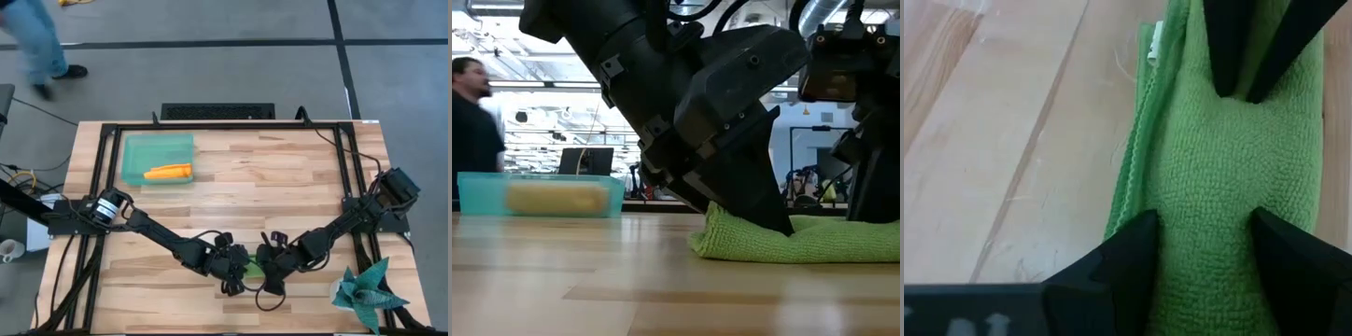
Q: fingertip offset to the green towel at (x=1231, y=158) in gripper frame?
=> 1.0 cm right, then 2.4 cm up, then 0.1 cm forward.
